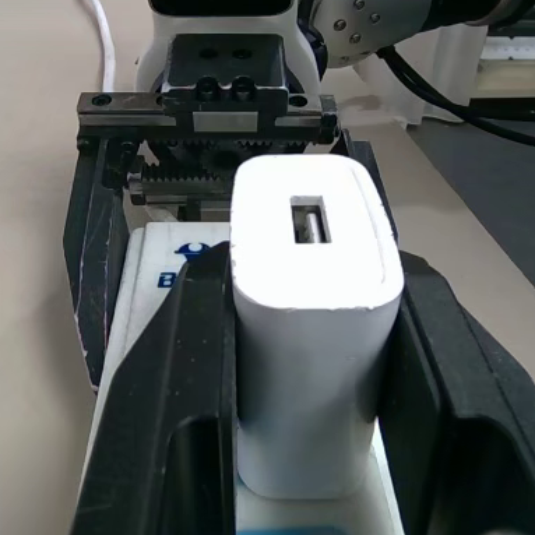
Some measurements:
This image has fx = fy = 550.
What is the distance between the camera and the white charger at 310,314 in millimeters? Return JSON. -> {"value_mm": 68}
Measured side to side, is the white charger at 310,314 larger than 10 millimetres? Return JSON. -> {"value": true}
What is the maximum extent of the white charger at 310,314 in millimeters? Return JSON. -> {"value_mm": 56}
